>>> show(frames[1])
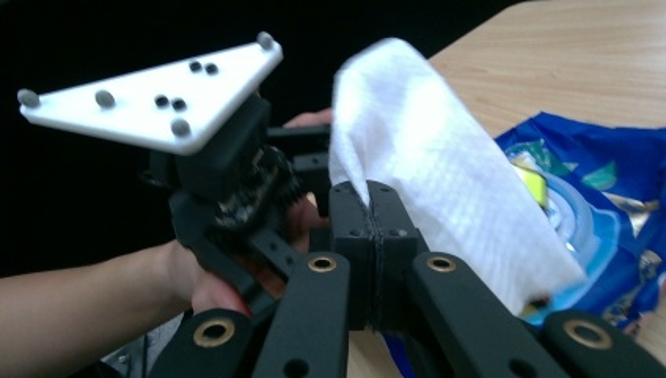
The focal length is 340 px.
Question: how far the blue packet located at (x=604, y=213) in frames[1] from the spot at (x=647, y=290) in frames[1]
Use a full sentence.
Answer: As the crow flies, the blue packet located at (x=604, y=213) in frames[1] to the spot at (x=647, y=290) in frames[1] is 0.055 m.

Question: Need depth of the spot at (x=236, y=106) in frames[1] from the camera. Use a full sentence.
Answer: The spot at (x=236, y=106) in frames[1] is at a depth of 0.118 m.

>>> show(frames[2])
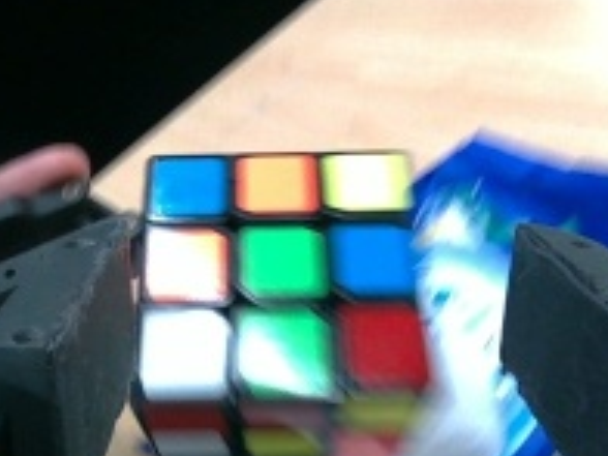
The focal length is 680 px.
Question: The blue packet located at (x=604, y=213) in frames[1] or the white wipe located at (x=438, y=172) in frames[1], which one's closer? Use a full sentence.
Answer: Of the white wipe located at (x=438, y=172) in frames[1] and the blue packet located at (x=604, y=213) in frames[1], the lower depth value goes to the white wipe.

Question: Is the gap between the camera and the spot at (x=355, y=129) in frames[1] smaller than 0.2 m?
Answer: yes

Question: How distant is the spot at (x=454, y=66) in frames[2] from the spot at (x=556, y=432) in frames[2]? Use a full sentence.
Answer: The estimated distance from the spot at (x=454, y=66) in frames[2] to the spot at (x=556, y=432) in frames[2] is 0.369 m.

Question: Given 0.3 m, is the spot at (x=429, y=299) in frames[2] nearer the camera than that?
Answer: yes

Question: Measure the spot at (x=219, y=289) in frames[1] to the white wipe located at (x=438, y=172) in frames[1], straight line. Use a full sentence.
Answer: The white wipe located at (x=438, y=172) in frames[1] lies at a distance from the spot at (x=219, y=289) in frames[1] of about 0.105 m.

